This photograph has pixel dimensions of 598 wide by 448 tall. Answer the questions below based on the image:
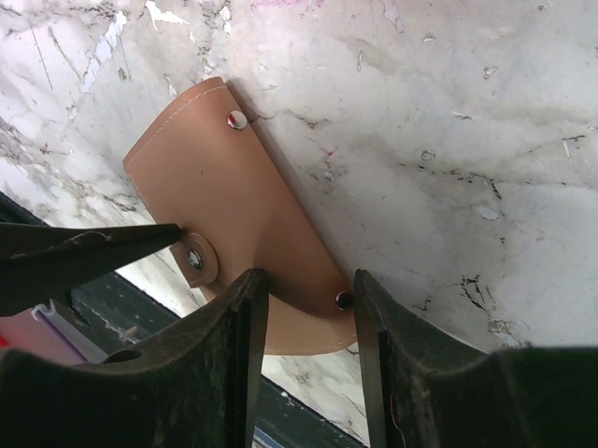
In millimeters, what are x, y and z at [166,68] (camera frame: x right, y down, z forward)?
(-51, -60, 159)

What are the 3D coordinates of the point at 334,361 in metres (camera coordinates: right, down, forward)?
(0.016, 0.063, 0.185)

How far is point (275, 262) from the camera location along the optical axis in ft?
0.501

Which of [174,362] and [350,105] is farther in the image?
[350,105]

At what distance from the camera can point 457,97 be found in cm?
10.1

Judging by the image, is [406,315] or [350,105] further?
[350,105]

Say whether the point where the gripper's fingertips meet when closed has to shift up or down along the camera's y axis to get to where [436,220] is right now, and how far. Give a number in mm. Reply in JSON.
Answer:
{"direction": "up", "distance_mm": 21}

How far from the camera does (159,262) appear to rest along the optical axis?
0.240 m

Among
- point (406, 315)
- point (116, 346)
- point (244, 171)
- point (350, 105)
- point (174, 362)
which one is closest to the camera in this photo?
point (174, 362)

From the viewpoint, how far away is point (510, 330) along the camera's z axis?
123 mm

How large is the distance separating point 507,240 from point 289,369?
13.9 cm

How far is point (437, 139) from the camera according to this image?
10.9 cm

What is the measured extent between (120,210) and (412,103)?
18.6 cm

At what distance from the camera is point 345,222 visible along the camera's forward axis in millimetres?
142

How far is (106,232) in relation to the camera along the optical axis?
0.479ft

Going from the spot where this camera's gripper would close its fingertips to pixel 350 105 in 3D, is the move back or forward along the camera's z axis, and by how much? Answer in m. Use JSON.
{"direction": "back", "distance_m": 0.030}

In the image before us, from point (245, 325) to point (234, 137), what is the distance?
0.225ft

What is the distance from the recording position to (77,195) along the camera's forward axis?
263mm

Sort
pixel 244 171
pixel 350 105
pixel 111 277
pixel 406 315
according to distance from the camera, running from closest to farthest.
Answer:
pixel 406 315
pixel 350 105
pixel 244 171
pixel 111 277

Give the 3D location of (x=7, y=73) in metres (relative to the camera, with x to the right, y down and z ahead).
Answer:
(-0.164, -0.085, 0.238)

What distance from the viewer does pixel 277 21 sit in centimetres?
12.1

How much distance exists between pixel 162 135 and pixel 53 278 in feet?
0.208

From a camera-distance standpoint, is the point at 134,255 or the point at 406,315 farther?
the point at 134,255

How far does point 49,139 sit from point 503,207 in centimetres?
25.1

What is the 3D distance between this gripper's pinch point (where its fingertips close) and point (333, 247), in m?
0.014

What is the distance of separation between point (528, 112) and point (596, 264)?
0.044 m

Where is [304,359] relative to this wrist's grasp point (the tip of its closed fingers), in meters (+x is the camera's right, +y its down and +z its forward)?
(-0.002, 0.047, 0.050)
